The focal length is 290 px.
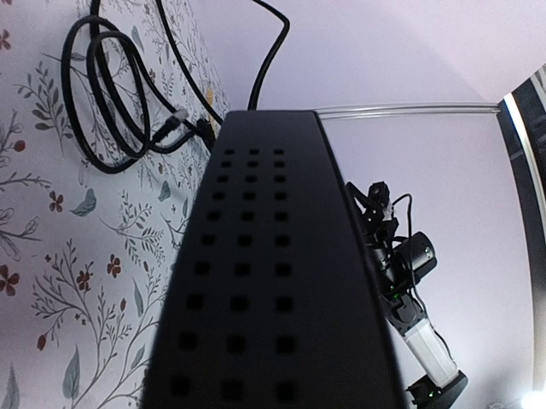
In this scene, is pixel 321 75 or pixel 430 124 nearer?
pixel 321 75

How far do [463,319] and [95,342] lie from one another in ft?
2.998

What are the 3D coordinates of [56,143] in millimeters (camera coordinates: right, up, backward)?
(-122, 33, -133)

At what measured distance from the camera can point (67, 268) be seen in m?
0.134

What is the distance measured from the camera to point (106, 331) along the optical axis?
0.156 m

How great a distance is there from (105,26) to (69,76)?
0.228 feet

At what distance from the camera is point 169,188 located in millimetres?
302

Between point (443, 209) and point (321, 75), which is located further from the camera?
point (443, 209)

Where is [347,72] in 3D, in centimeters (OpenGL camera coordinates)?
(19.3, 32.0, -66.3)

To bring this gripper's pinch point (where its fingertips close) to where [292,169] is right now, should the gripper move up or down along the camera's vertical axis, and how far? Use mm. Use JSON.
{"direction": "up", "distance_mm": 59}

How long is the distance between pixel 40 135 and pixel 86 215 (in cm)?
5.9

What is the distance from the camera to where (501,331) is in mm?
660

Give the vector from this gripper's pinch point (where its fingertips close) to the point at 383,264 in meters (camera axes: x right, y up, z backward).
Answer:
(0.179, -0.050, -0.337)

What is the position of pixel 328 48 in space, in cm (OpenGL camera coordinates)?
(12.8, 33.6, -57.2)

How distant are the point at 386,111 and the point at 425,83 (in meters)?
0.156

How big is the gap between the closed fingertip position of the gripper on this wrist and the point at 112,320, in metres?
0.132

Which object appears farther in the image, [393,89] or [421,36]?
[393,89]

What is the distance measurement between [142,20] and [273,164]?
28.5cm

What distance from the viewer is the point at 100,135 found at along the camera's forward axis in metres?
0.180

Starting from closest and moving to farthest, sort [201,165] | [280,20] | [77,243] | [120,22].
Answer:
[77,243] → [120,22] → [201,165] → [280,20]

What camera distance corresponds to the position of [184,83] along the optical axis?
382 mm

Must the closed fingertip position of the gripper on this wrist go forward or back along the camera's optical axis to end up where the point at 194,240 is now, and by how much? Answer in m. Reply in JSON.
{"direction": "back", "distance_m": 0.046}

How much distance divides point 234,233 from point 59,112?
0.157 m

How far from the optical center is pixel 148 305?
219 mm

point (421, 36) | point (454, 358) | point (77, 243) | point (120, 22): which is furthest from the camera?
point (454, 358)

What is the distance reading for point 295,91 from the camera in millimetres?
737

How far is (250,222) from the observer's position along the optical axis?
52mm
